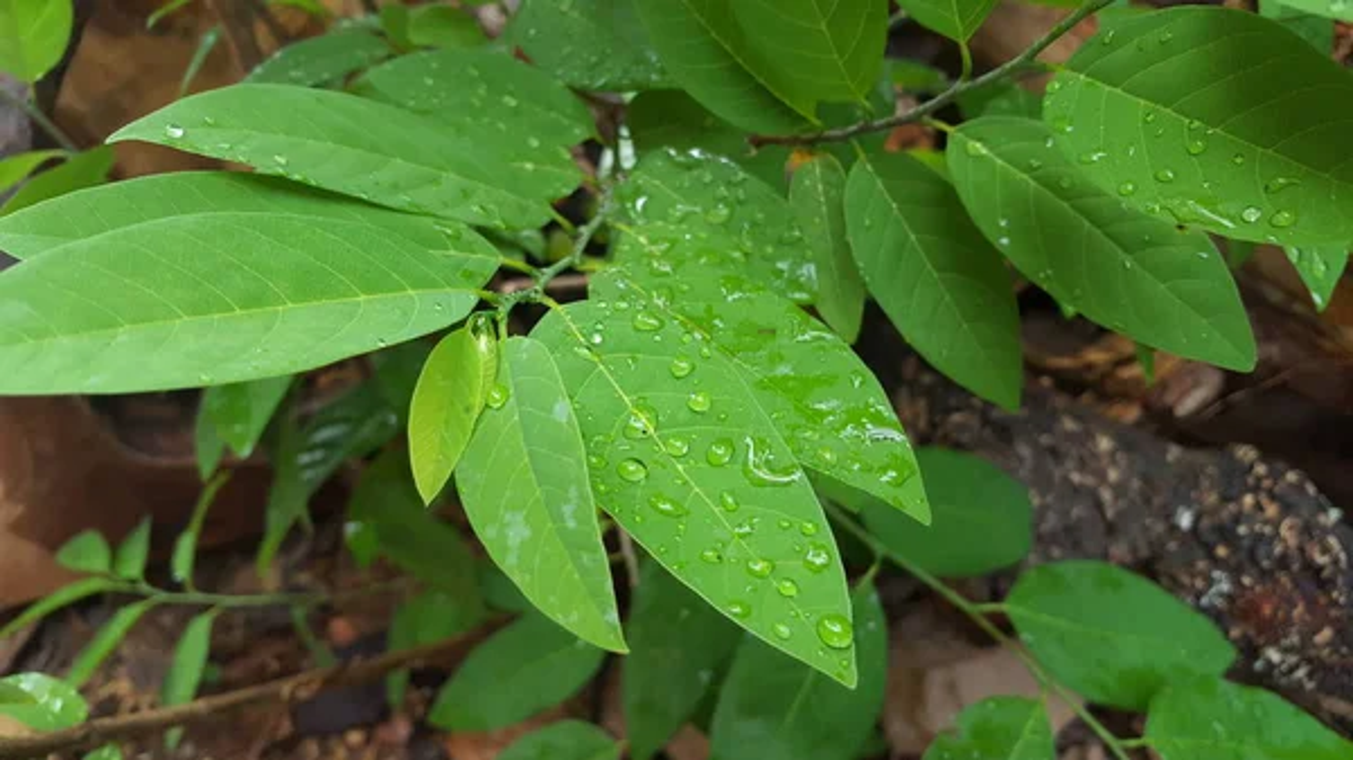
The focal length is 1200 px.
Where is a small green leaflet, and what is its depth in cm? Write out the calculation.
Position in the image: (361, 152)
Edges: (127, 125), (564, 192)
Size in pixels = √((564 − 127)² + (192 − 125)²) = 442 px
True size ≈ 8.0 cm
Depth = focal length × true size ÷ size in pixels = 1200 × 8.0 ÷ 442 = 21.7 cm
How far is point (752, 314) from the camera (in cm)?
20.5
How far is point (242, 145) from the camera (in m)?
0.206
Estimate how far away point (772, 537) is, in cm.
17.7
